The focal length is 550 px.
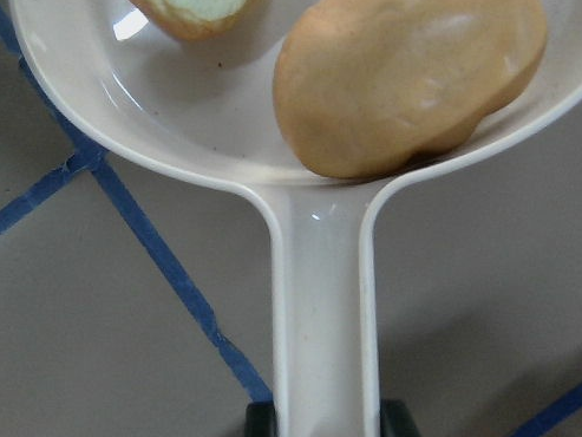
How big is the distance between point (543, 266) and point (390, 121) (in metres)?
0.141

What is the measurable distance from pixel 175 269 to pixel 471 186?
15.6 centimetres

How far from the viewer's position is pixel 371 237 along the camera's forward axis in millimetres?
154

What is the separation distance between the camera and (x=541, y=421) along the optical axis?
0.271m

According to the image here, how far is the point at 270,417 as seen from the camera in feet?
0.473

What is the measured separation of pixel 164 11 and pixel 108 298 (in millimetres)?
147

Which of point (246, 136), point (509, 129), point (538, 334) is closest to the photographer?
point (509, 129)

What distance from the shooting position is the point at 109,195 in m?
0.284

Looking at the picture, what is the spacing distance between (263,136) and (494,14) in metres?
0.097

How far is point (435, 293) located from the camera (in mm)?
276

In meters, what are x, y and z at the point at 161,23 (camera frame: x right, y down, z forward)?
(-0.051, -0.077, 0.219)

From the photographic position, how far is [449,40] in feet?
0.597

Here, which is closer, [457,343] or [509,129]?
[509,129]

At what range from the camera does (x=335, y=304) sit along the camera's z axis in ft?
0.509

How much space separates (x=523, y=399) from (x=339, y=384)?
16.5 cm

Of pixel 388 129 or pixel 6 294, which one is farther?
pixel 6 294

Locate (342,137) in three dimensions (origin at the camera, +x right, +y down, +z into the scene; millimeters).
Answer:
(18, -28, 191)

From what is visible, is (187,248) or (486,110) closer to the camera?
(486,110)

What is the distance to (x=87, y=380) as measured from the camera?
0.926 ft

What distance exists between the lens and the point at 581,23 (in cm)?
19.2

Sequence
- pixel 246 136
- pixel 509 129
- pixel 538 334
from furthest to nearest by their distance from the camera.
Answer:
pixel 538 334, pixel 246 136, pixel 509 129

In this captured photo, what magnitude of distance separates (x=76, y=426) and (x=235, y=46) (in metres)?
0.208

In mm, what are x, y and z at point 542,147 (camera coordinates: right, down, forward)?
(125, -35, 276)
